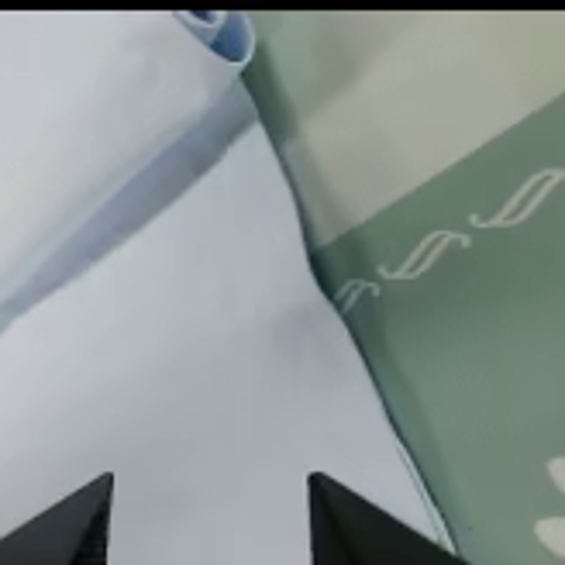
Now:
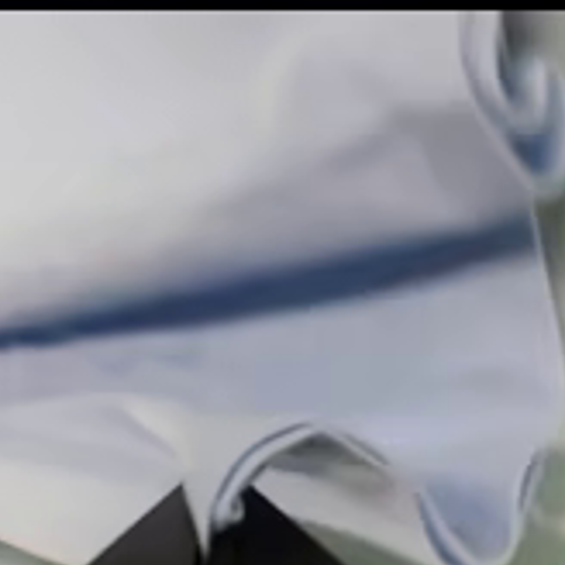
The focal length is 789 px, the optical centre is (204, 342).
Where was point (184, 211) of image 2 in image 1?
[64, 180]
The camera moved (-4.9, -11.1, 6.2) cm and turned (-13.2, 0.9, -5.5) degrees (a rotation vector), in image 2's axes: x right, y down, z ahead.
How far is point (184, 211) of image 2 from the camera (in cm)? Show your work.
In image 1: (64, 180)
Lens distortion: small
Corrected for the turn = (64, 180) rotated by (13.2, -0.9, 5.5) degrees = (66, -38)
Disparity in y = -38 - 211 = -249 px
Pixels from centre = -38 - 342 = -380 px
Depth = (focal length * move down - pixels from centre * move ahead) / disparity = (789 * (-11.1) - (-380) * 6.2) / (-249) = (-8757.9 - (-2356)) / (-249) = -6401.9 / (-249) = 25.7 cm
